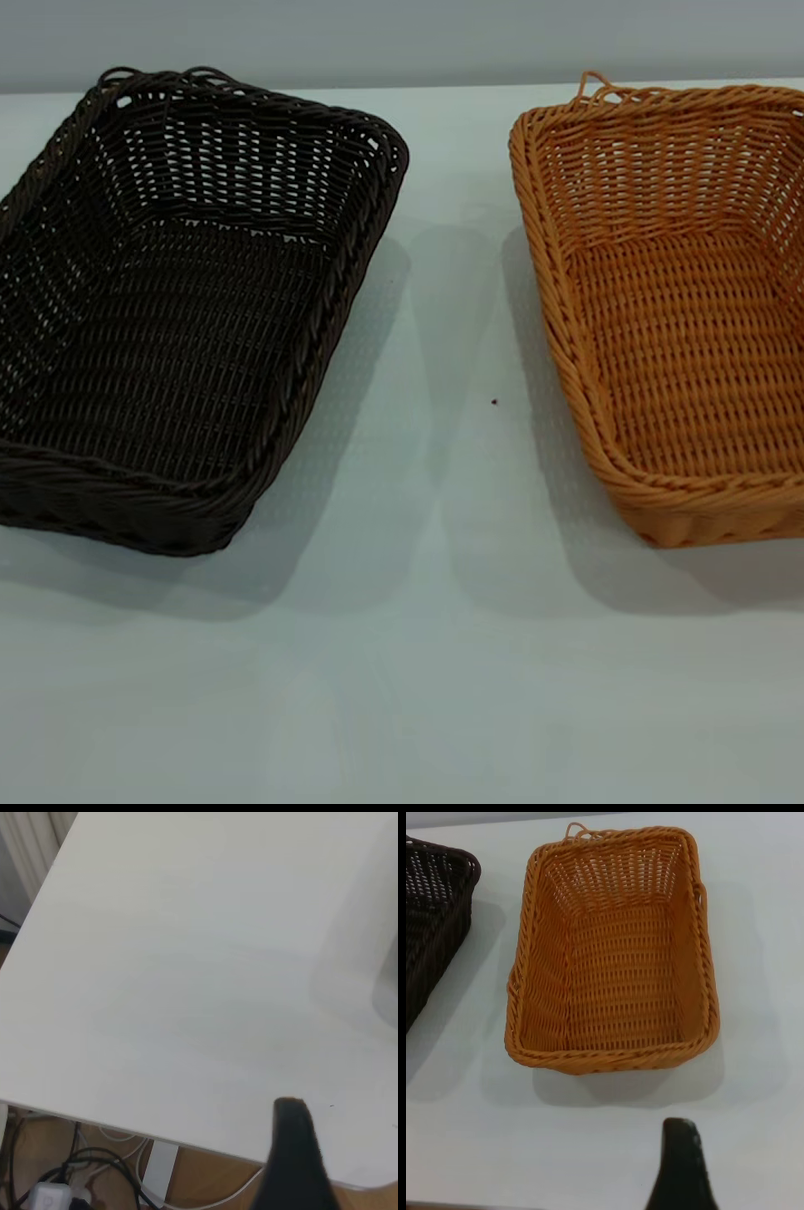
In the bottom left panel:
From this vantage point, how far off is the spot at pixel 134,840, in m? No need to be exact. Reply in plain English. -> Seen from the camera, the spot at pixel 134,840 lies at a depth of 0.60 m.
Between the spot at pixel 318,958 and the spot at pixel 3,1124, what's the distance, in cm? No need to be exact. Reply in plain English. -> The distance from the spot at pixel 318,958 to the spot at pixel 3,1124 is 87 cm.
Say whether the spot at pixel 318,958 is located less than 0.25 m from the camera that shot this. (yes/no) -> no
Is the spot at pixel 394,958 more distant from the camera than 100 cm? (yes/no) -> no
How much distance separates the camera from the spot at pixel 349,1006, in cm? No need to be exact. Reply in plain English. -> The camera is separated from the spot at pixel 349,1006 by 51 cm.
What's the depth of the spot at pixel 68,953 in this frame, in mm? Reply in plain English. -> From the lens, the spot at pixel 68,953 is about 536 mm away.
